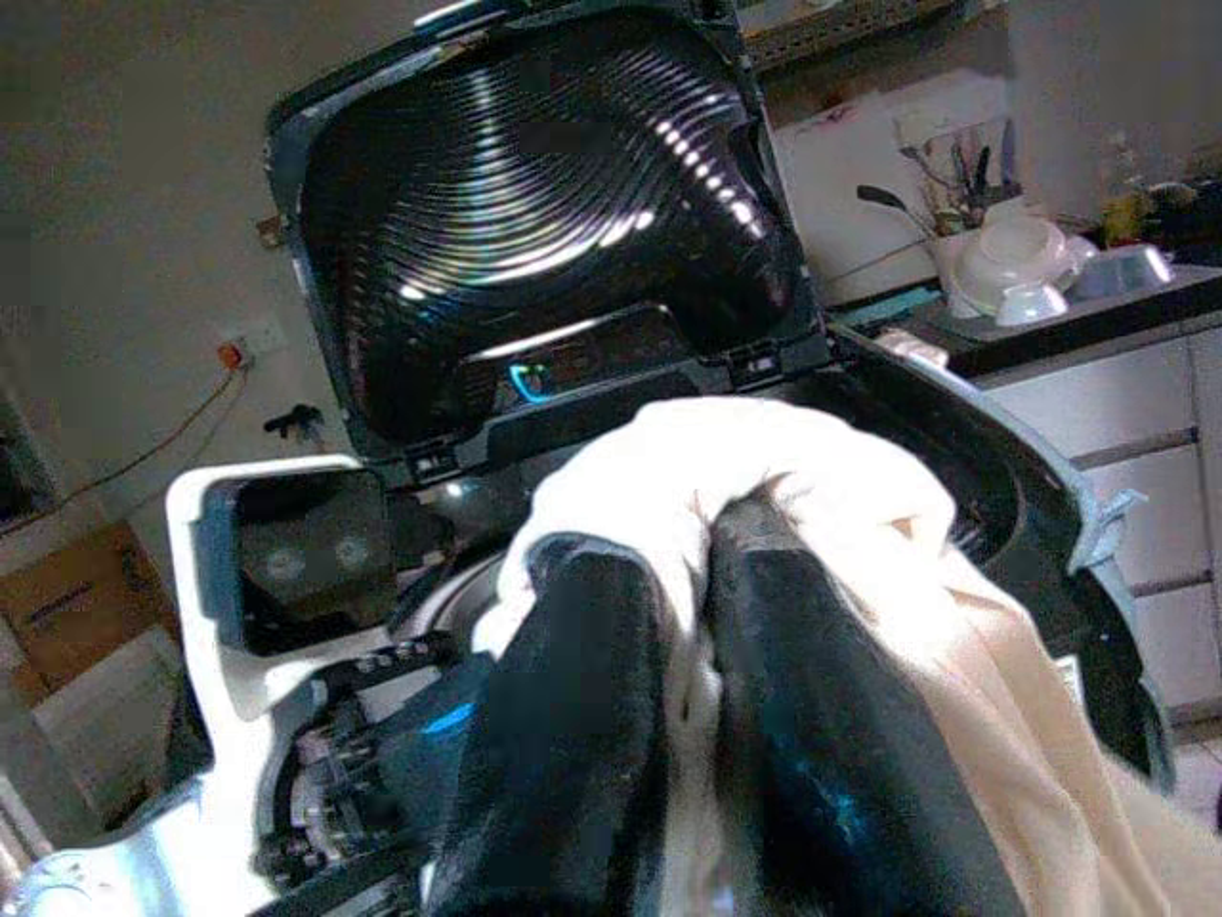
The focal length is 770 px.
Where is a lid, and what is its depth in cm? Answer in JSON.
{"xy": [537, 214], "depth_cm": 74.3}
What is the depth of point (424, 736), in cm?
15.8
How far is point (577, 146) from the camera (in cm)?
73.3
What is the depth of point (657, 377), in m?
0.791
